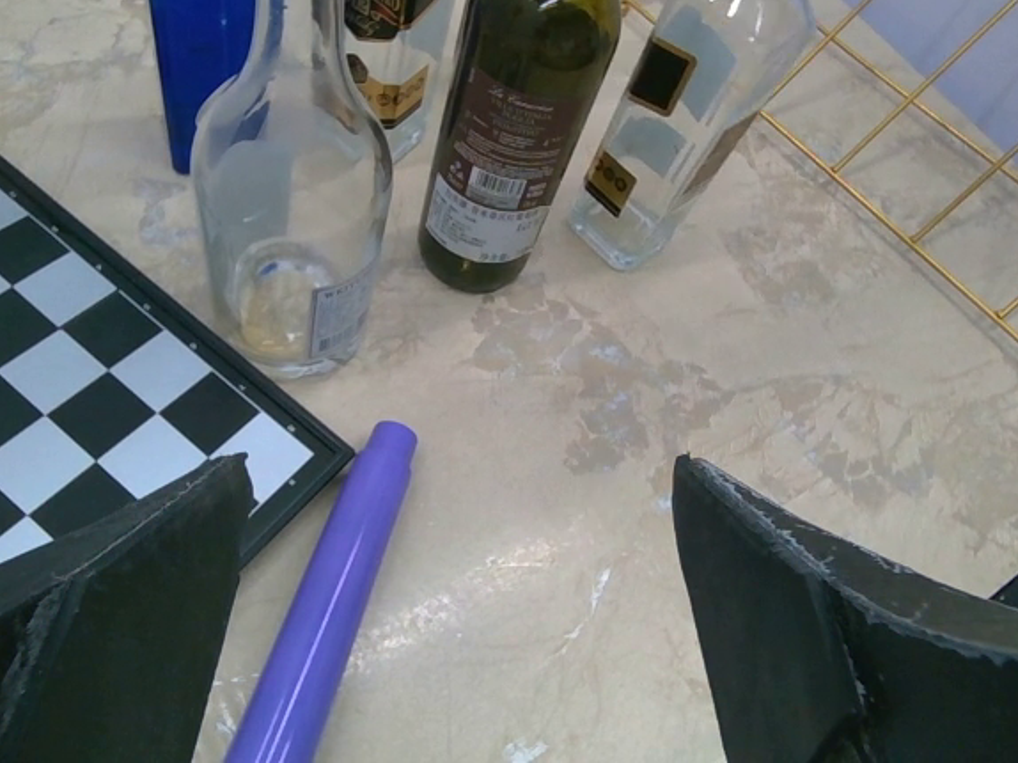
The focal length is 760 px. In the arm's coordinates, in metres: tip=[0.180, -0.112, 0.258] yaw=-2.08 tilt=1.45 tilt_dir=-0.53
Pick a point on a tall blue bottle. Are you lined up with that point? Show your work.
Tall blue bottle: pixel (204, 45)
Going straight down, the gripper lands at: (356, 700)
Gap right in the image ~ -0.125 m
Gap up in the image ~ 0.307 m
Image right, in the arm's axes = (cos(yaw), sin(yaw)) = (cos(-2.08), sin(-2.08)) = (-0.487, -0.873)
Image up, in the arm's axes = (-sin(yaw), cos(yaw)) = (0.873, -0.487)
Move = gap right * image right + gap up * image up = -0.125 * (-0.487, -0.873) + 0.307 * (0.873, -0.487) = (0.329, -0.040) m
Target = tip + move = (0.180, -0.112) + (0.329, -0.040) = (0.509, -0.152) m
Distance to move = sqrt(0.329**2 + (-0.040)**2) = 0.331 m
Lined up (within 0.02 m)? 0.331 >= 0.02, so no
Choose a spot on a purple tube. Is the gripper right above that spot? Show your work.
Purple tube: pixel (346, 545)
Going straight down, the gripper lands at: (356, 700)
Gap right in the image ~ -0.014 m
Gap up in the image ~ 0.061 m
Image right, in the arm's axes = (cos(yaw), sin(yaw)) = (cos(-2.08), sin(-2.08)) = (-0.487, -0.873)
Image up, in the arm's axes = (-sin(yaw), cos(yaw)) = (0.873, -0.487)
Move = gap right * image right + gap up * image up = -0.014 * (-0.487, -0.873) + 0.061 * (0.873, -0.487) = (0.060, -0.017) m
Target = tip + move = (0.180, -0.112) + (0.060, -0.017) = (0.240, -0.129) m
Distance to move = sqrt(0.060**2 + (-0.017)**2) = 0.062 m
Lined up (within 0.02 m)? 0.062 >= 0.02, so no
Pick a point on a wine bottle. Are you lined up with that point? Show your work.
Wine bottle: pixel (538, 36)
Going straight down, the gripper lands at: (356, 700)
Gap right in the image ~ 0.039 m
Gap up in the image ~ 0.245 m
Image right, in the arm's axes = (cos(yaw), sin(yaw)) = (cos(-2.08), sin(-2.08)) = (-0.487, -0.873)
Image up, in the arm's axes = (-sin(yaw), cos(yaw)) = (0.873, -0.487)
Move = gap right * image right + gap up * image up = 0.039 * (-0.487, -0.873) + 0.245 * (0.873, -0.487) = (0.195, -0.153) m
Target = tip + move = (0.180, -0.112) + (0.195, -0.153) = (0.375, -0.265) m
Distance to move = sqrt(0.195**2 + (-0.153)**2) = 0.248 m
Lined up (within 0.02 m)? 0.248 >= 0.02, so no
